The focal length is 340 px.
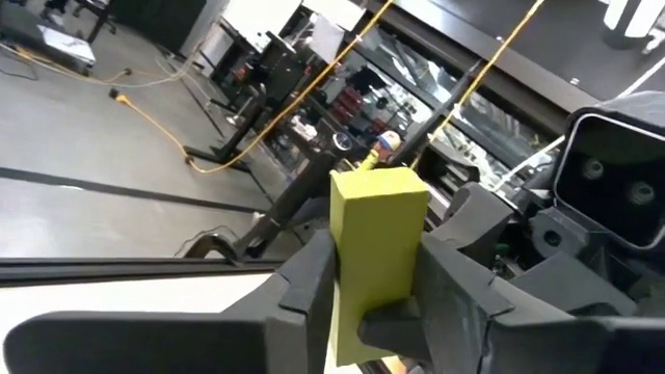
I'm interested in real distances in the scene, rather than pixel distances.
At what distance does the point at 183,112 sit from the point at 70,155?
1722 millimetres

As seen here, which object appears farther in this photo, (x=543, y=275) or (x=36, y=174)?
(x=36, y=174)

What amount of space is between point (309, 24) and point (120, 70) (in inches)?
78.32

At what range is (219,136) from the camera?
3705mm

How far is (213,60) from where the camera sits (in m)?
4.677

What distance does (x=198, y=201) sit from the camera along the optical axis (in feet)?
8.038

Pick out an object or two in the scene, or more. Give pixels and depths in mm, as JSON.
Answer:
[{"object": "long yellow block", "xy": [374, 255], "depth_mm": 99}]

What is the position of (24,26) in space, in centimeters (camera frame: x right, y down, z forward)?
(-227.2, -119.9, 244.2)

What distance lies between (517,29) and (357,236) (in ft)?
10.910

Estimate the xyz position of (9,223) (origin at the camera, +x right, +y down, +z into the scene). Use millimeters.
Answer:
(-1339, 137, 1372)

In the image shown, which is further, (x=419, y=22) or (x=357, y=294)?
(x=419, y=22)

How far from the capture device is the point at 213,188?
273.8 cm

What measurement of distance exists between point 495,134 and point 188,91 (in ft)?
11.585

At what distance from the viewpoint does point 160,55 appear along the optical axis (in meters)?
4.513

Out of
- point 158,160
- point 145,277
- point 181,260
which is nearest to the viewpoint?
point 145,277

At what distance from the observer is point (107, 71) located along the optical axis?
3.065m

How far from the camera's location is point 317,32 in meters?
3.655

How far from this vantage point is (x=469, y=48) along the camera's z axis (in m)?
2.991
